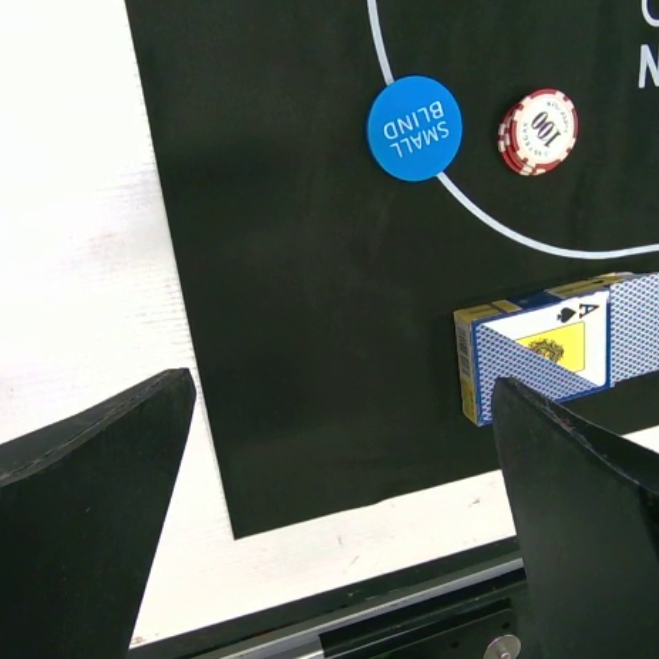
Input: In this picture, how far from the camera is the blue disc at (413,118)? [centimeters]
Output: About 27.7 centimeters
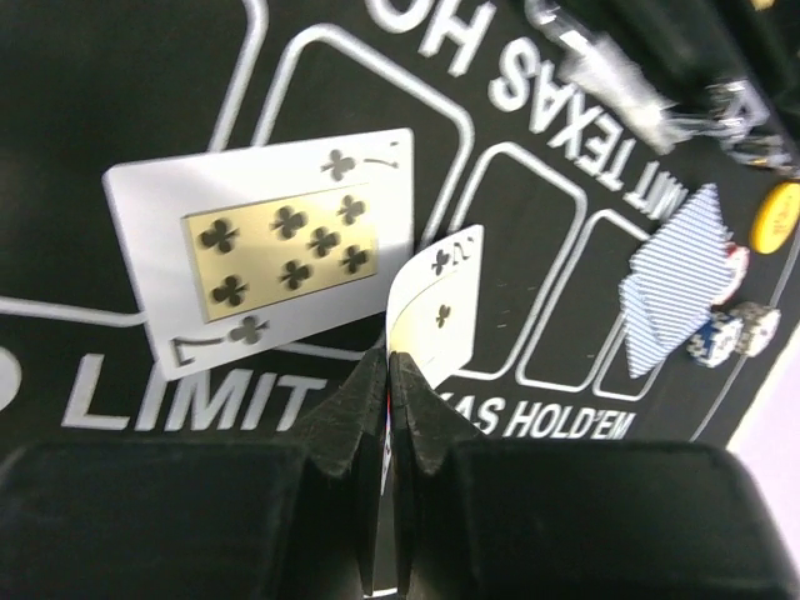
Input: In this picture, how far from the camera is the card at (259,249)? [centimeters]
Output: About 14.4 centimeters
